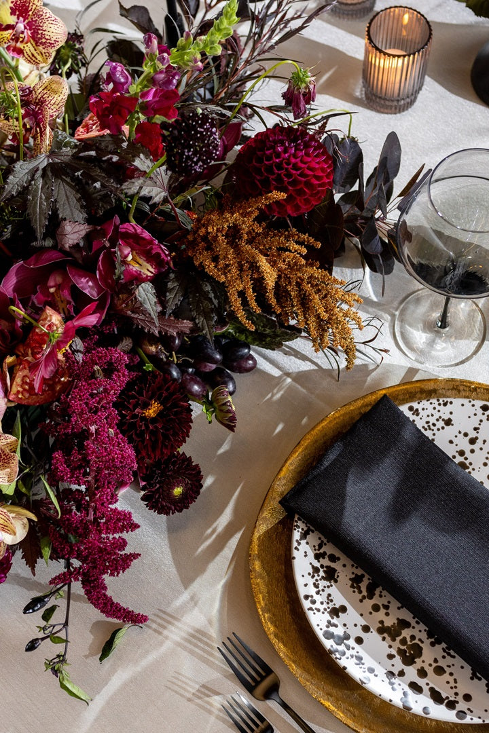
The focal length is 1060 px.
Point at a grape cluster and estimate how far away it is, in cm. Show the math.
Position in the image: (202, 361)
Edges: (143, 349), (255, 367)
Size in pixels = sqrt((255 - 143)^2 + (367 - 349)^2) = 113 px
Real size: about 9.1 cm
Depth = focal length * real size / size in pixels = 1060 * 9.1 / 113 = 85.4 cm
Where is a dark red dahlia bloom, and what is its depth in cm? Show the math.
Position in the image: (284, 168)
Edges: (236, 157), (332, 180)
Size in pixels = sqrt((332 - 236)^2 + (180 - 157)^2) = 99 px
Real size: about 7.0 cm
Depth = focal length * real size / size in pixels = 1060 * 7.0 / 99 = 74.9 cm
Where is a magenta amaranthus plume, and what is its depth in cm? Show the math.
Position in the image: (95, 480)
Edges: (91, 353), (102, 612)
Size in pixels = sqrt((102 - 91)^2 + (612 - 353)^2) = 259 px
Real size: about 17.5 cm
Depth = focal length * real size / size in pixels = 1060 * 17.5 / 259 = 71.6 cm
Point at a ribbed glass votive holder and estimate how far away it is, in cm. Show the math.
Position in the image: (395, 58)
Edges: (386, 112), (404, 6)
Size in pixels = sqrt((404 - 386)^2 + (112 - 6)^2) = 108 px
Real size: about 9.8 cm
Depth = focal length * real size / size in pixels = 1060 * 9.8 / 108 = 96.2 cm
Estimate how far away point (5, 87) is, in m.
0.70
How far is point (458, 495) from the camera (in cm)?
80.6
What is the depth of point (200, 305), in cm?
78.0
